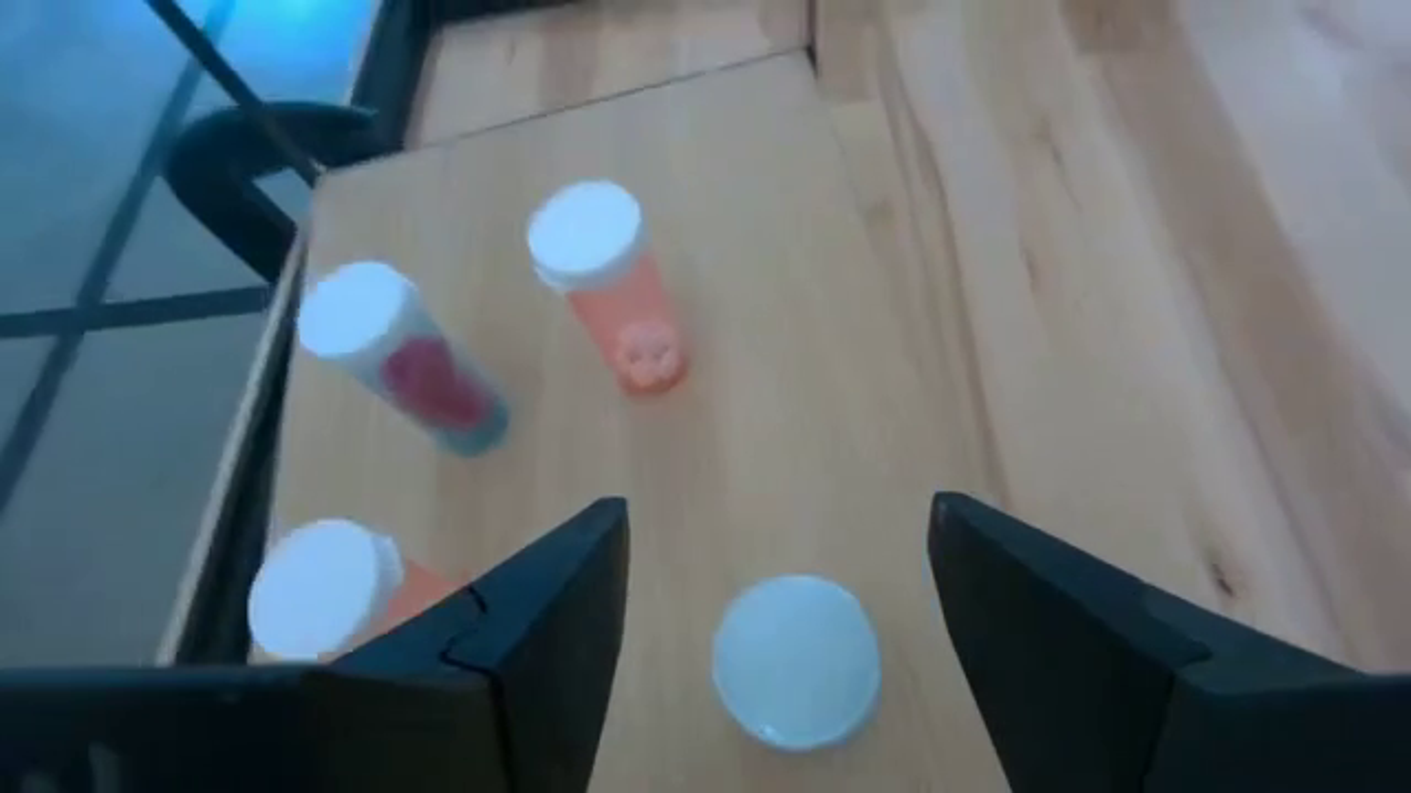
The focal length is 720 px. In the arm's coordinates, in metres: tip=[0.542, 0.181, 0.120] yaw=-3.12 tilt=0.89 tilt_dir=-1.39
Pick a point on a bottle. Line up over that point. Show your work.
Bottle: at (596, 263)
Going straight down, the gripper lands at: (825, 666)
Gap right in the image ≈ -0.038 m
Gap up in the image ≈ 0.068 m
Image right, in the arm's axes = (cos(yaw), sin(yaw)) = (cos(-3.12), sin(-3.12)) = (-1.000, -0.022)
Image up, in the arm's axes = (-sin(yaw), cos(yaw)) = (0.022, -1.000)
Move = gap right · image right + gap up · image up = -0.038 · (-1.000, -0.022) + 0.068 · (0.022, -1.000) = (0.039, -0.067) m
Goal = tip + move = (0.542, 0.181) + (0.039, -0.067) = (0.581, 0.114) m
Length of the move = √(0.039² + (-0.067)²) = 0.078 m
Lined up before the move (within 0.02 m)? 0.078 ≥ 0.02, so no
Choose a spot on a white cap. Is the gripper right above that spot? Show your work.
White cap: at (325, 587)
Going straight down, the gripper lands at: (825, 666)
Gap right in the image ≈ -0.085 m
Gap up in the image ≈ -0.002 m
Image right, in the arm's axes = (cos(yaw), sin(yaw)) = (cos(-3.12), sin(-3.12)) = (-1.000, -0.022)
Image up, in the arm's axes = (-sin(yaw), cos(yaw)) = (0.022, -1.000)
Move = gap right · image right + gap up · image up = -0.085 · (-1.000, -0.022) + (-0.002) · (0.022, -1.000) = (0.085, 0.004) m
Goal = tip + move = (0.542, 0.181) + (0.085, 0.004) = (0.627, 0.185) m
Length of the move = √(0.085² + 0.004²) = 0.085 m
Lined up (within 0.02 m)? 0.085 ≥ 0.02, so no
